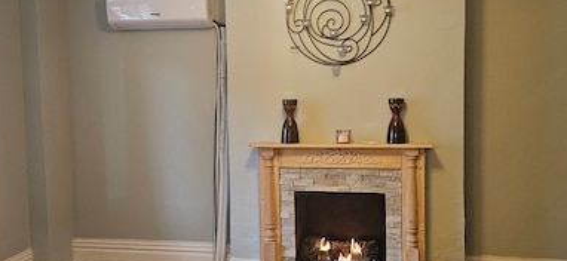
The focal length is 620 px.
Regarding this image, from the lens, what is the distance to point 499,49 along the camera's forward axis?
3661mm

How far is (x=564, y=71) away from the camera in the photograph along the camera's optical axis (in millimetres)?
3624

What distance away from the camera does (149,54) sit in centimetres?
412

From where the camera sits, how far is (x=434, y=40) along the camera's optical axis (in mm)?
3459

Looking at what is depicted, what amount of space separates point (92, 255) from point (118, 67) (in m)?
1.33

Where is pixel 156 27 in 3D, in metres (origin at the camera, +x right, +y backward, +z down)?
(-0.83, -4.04, -0.68)

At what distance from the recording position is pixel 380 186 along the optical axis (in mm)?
3475

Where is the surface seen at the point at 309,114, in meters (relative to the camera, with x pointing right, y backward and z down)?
(0.15, -3.60, -0.09)

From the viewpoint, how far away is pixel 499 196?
3748mm

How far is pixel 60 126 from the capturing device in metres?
4.15

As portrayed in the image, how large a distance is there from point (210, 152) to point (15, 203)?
4.20ft

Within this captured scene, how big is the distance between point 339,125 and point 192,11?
3.86ft

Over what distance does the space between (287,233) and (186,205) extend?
90 cm

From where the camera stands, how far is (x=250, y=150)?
369cm

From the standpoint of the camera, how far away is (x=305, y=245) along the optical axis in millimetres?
3728

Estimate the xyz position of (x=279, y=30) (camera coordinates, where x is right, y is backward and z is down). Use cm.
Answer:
(-2, -359, -58)

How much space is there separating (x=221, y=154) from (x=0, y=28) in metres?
1.57

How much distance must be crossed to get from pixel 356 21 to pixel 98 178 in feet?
6.83
